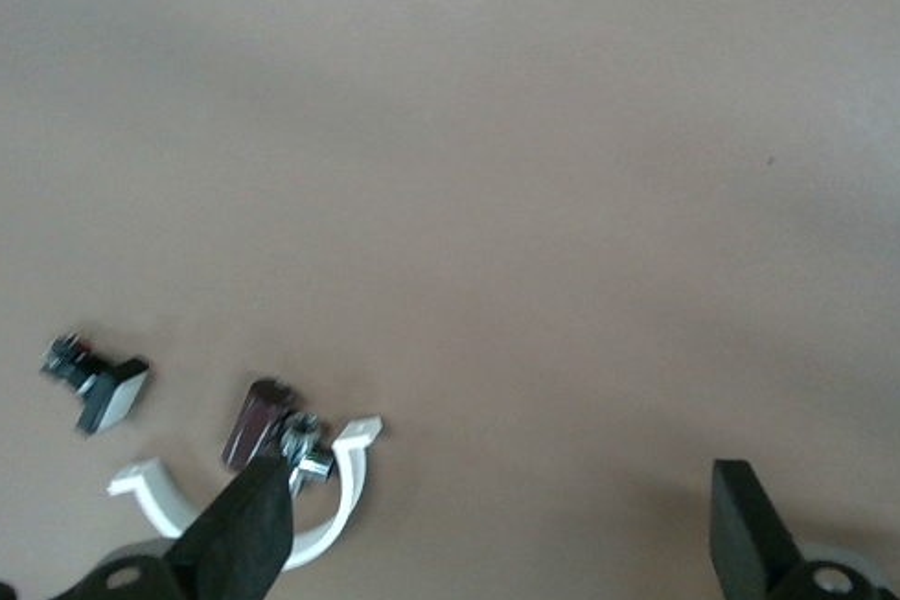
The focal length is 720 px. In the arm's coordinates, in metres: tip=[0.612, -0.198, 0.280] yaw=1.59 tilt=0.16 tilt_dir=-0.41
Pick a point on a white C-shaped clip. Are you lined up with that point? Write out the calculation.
White C-shaped clip: pixel (168, 510)
Going straight down, the gripper lands at: (558, 222)
Offset right in the image ≈ -0.281 m
Offset up in the image ≈ -0.209 m
Image right, in the arm's axes = (cos(yaw), sin(yaw)) = (cos(1.59), sin(1.59)) = (-0.019, 1.000)
Image up, in the arm's axes = (-sin(yaw), cos(yaw)) = (-1.000, -0.019)
Move = offset right × image right + offset up × image up = -0.281 × (-0.019, 1.000) + (-0.209) × (-1.000, -0.019) = (0.214, -0.277) m
Goal = tip + move = (0.612, -0.198) + (0.214, -0.277) = (0.826, -0.475) m
Distance to move = √(0.214² + (-0.277)²) = 0.350 m
Lined up (within 0.02 m)? 0.350 ≥ 0.02, so no
